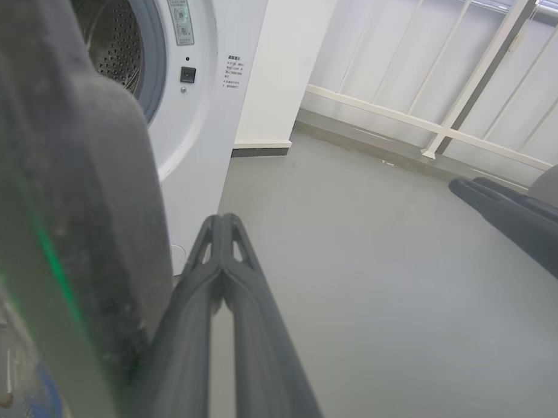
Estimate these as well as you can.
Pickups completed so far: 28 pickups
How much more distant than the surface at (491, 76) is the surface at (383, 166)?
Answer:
Approx. 0.9 ft.
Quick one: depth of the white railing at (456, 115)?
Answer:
Approx. 4.9 ft.
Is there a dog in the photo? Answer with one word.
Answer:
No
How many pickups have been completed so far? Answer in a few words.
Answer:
28 pickups
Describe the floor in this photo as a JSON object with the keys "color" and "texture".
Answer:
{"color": "grey", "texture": "smooth"}
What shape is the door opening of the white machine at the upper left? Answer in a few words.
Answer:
Round
